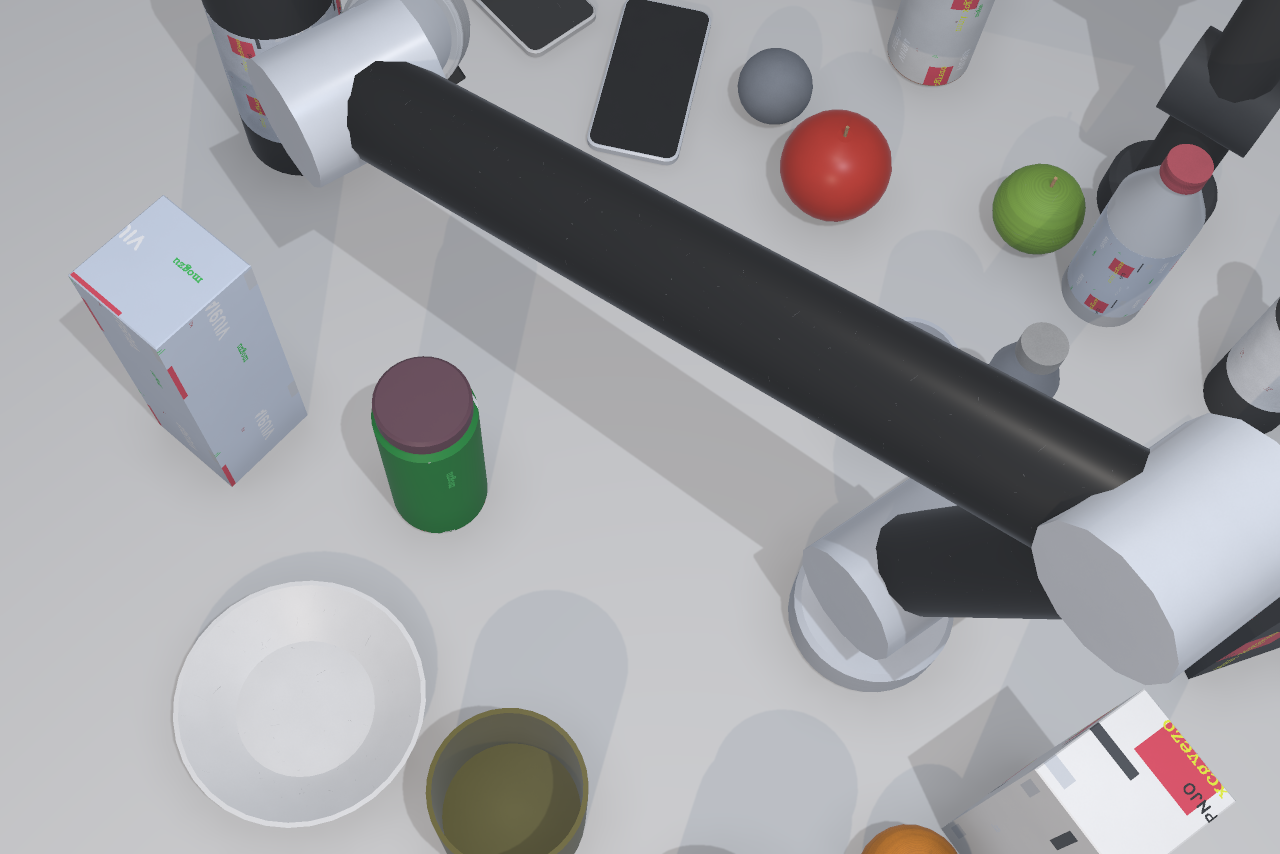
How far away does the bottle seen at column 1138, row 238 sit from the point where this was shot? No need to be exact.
~956 millimetres
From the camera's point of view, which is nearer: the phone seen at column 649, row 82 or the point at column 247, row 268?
The point at column 247, row 268
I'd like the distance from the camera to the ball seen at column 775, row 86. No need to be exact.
~1068 millimetres
